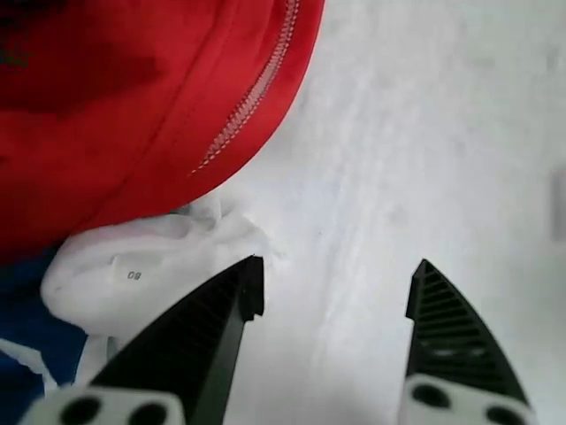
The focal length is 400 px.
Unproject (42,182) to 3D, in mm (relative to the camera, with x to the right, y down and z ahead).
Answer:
(-68, -9, 114)

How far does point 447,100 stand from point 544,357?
13.3cm

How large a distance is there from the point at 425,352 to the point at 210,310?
53 mm

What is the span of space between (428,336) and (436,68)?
13.3 cm

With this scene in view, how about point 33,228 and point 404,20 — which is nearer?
point 33,228

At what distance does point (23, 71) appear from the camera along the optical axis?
0.450 feet

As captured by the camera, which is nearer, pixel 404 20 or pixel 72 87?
pixel 72 87

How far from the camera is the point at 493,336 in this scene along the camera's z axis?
9.1cm

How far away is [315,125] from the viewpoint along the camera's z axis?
190mm

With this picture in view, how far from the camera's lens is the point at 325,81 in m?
0.19

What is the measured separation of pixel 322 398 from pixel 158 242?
0.13 m

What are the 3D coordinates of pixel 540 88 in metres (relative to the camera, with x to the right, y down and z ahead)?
(0.114, -0.055, 0.176)

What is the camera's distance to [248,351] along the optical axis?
0.693ft

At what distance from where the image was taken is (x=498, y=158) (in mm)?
183

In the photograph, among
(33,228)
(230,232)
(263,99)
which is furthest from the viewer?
(230,232)

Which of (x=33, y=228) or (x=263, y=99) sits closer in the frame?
(x=33, y=228)

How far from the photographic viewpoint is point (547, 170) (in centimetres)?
18.1

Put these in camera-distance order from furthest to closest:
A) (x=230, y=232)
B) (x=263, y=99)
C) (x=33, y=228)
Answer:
(x=230, y=232) > (x=263, y=99) > (x=33, y=228)

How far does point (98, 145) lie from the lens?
11.7 cm

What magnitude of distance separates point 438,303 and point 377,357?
11.1cm

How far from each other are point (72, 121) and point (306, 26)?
10.3 centimetres

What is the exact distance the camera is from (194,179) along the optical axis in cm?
13.6

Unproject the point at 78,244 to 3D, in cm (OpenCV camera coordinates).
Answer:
(-6.6, 1.0, 13.0)
